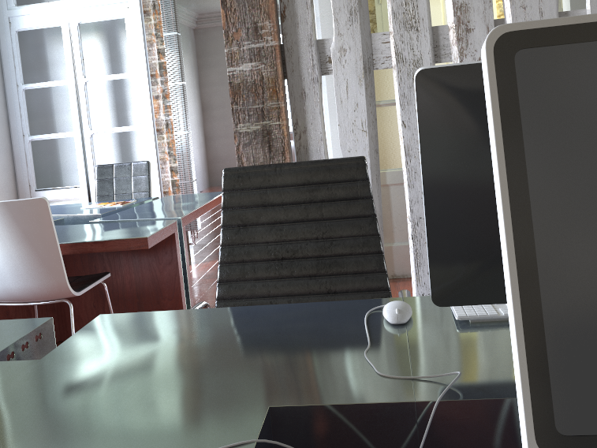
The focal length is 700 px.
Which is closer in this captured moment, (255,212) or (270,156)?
(255,212)

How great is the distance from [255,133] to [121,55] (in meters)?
4.04

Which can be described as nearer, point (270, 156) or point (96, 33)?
point (270, 156)

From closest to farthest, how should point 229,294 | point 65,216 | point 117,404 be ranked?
point 117,404 → point 229,294 → point 65,216

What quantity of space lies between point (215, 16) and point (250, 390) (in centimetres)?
1135

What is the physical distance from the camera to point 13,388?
1.24m

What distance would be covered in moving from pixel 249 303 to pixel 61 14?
443 centimetres

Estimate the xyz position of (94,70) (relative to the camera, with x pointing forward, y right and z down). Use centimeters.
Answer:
(594, -178, -133)

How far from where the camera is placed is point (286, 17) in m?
2.23

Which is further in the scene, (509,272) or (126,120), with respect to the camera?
(126,120)

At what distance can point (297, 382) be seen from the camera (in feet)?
3.78

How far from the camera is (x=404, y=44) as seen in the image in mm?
2210

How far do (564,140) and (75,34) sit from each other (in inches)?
221

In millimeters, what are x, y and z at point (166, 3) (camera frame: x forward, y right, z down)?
(5381, -1051, -1745)

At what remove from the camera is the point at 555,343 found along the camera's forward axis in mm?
535

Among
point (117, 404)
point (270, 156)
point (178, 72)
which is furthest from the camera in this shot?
point (178, 72)

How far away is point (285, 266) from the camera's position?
6.46 ft

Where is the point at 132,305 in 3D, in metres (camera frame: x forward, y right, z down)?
(3.81, -0.90, 0.44)

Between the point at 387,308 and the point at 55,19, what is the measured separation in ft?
16.4

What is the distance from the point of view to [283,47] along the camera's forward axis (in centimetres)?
226

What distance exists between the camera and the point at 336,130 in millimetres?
2545

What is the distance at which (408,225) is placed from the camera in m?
2.32

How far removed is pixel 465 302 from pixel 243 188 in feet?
3.02
